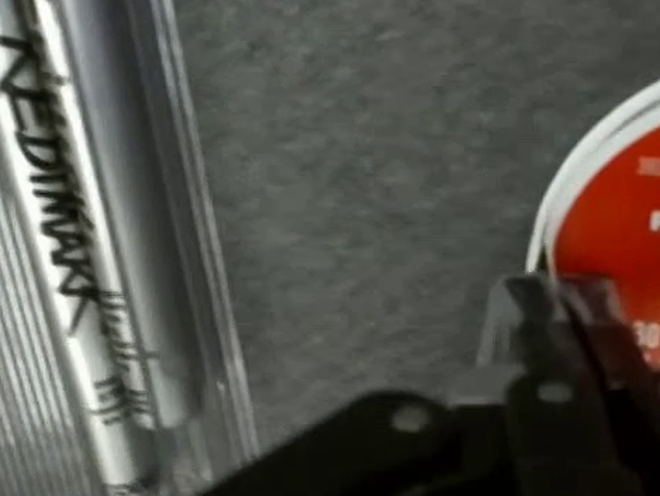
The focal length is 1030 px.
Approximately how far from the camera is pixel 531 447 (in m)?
0.114

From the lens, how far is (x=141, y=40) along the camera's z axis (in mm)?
206

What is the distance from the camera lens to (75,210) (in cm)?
20.6

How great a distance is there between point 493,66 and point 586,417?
88 mm

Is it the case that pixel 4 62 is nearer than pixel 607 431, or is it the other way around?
pixel 607 431

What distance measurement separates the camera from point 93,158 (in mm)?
201

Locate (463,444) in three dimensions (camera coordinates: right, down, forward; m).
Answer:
(0.016, 0.024, 0.124)

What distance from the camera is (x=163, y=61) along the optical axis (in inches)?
8.29

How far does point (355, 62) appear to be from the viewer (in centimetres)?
20.1

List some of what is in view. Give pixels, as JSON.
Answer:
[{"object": "transparent tray", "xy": [176, 109]}]

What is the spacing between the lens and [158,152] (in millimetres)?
212

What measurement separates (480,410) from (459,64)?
0.273ft

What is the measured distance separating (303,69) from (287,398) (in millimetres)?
76

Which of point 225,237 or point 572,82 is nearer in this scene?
point 572,82

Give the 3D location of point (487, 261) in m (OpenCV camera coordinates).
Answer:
(0.032, 0.003, 0.205)

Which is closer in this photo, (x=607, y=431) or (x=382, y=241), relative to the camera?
(x=607, y=431)

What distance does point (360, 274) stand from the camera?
217 millimetres

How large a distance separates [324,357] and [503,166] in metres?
0.061
